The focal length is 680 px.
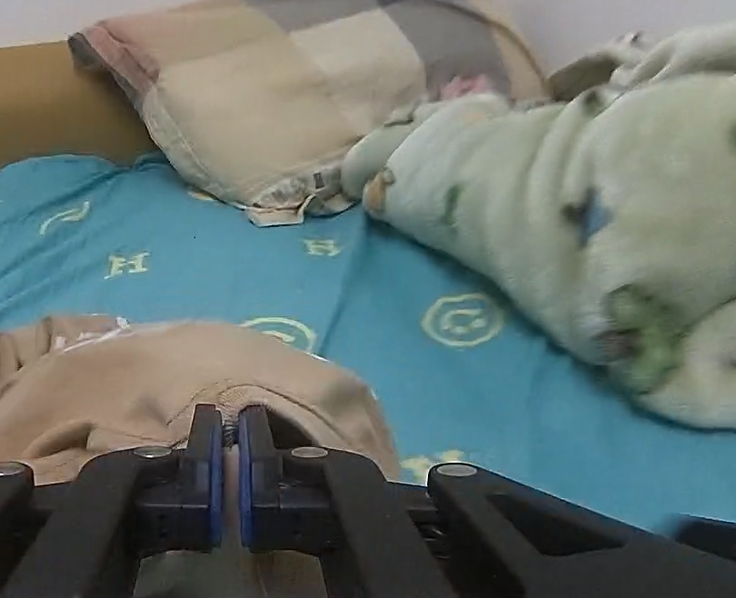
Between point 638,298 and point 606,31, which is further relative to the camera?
point 606,31

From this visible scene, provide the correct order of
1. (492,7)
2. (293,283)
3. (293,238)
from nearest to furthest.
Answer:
(293,283) < (293,238) < (492,7)

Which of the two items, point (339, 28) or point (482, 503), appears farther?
point (339, 28)

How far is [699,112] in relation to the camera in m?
0.408

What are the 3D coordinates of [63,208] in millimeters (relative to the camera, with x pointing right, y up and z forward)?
(-327, 97, 679)

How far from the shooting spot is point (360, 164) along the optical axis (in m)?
0.722

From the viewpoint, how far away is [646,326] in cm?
40.2

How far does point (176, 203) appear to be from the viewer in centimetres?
71.8

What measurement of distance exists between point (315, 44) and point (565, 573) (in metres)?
0.830

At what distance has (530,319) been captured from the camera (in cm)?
54.9

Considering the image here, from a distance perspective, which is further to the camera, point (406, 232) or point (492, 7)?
point (492, 7)

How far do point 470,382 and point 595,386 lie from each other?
91 mm

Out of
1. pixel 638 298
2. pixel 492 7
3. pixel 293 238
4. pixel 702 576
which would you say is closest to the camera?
pixel 702 576

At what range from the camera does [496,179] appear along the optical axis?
527mm

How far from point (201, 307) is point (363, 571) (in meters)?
0.457

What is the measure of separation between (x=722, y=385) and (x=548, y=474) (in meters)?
0.128

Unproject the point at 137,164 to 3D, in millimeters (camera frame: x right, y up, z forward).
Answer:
(-296, 175, 834)

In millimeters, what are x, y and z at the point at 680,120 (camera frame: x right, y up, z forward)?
(217, 114, 416)

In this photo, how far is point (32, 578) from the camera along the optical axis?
0.063 metres

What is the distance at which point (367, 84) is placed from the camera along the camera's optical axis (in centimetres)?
82.1

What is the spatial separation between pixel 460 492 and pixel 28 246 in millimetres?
587

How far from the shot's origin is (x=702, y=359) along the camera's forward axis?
39.5 cm

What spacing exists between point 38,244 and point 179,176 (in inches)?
9.77
